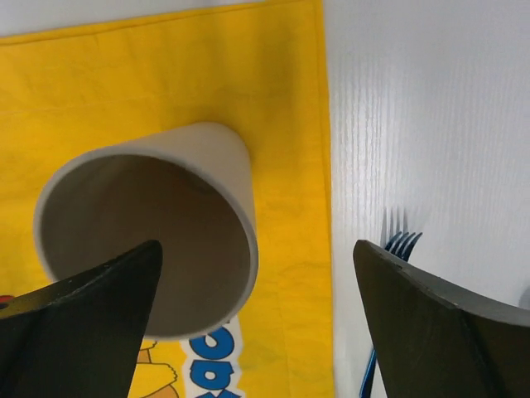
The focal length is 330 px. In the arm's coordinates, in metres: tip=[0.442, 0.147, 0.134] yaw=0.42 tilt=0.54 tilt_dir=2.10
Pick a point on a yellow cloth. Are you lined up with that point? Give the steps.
Yellow cloth: at (84, 89)
Where the gripper would land: (256, 245)
Gap right in the picture: about -0.130 m
Gap up in the picture: about 0.067 m
Picture right, in the arm's axes = (cos(yaw), sin(yaw)) = (cos(0.42), sin(0.42)) = (0.913, 0.408)
Picture up, in the arm's axes = (-sin(yaw), cos(yaw)) = (-0.408, 0.913)
Move = gap right * picture right + gap up * picture up = -0.130 * (0.913, 0.408) + 0.067 * (-0.408, 0.913) = (-0.146, 0.008) m
Goal = tip + move = (0.442, 0.147) + (-0.146, 0.008) = (0.296, 0.155) m
Length of the move = sqrt((-0.146)^2 + 0.008^2) = 0.146 m
Lined up (within 0.02 m)? 0.146 >= 0.02, so no
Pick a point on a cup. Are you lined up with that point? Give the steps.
Cup: at (174, 186)
Where the gripper would land: (256, 245)
Gap right in the picture: about -0.066 m
Gap up in the picture: about 0.001 m
Picture right, in the arm's axes = (cos(yaw), sin(yaw)) = (cos(0.42), sin(0.42)) = (0.913, 0.408)
Picture up, in the arm's axes = (-sin(yaw), cos(yaw)) = (-0.408, 0.913)
Move = gap right * picture right + gap up * picture up = -0.066 * (0.913, 0.408) + 0.001 * (-0.408, 0.913) = (-0.061, -0.026) m
Goal = tip + move = (0.442, 0.147) + (-0.061, -0.026) = (0.381, 0.121) m
Length of the move = sqrt((-0.061)^2 + (-0.026)^2) = 0.066 m
Lined up (within 0.02 m)? 0.066 >= 0.02, so no
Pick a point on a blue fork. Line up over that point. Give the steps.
Blue fork: at (402, 244)
Where the gripper would land: (256, 245)
Gap right in the picture: about 0.110 m
Gap up in the picture: about -0.050 m
Picture right, in the arm's axes = (cos(yaw), sin(yaw)) = (cos(0.42), sin(0.42)) = (0.913, 0.408)
Picture up, in the arm's axes = (-sin(yaw), cos(yaw)) = (-0.408, 0.913)
Move = gap right * picture right + gap up * picture up = 0.110 * (0.913, 0.408) + (-0.050) * (-0.408, 0.913) = (0.121, -0.001) m
Goal = tip + move = (0.442, 0.147) + (0.121, -0.001) = (0.563, 0.146) m
Length of the move = sqrt(0.121^2 + (-0.001)^2) = 0.121 m
Lined up before moving (within 0.02 m)? 0.121 >= 0.02, so no
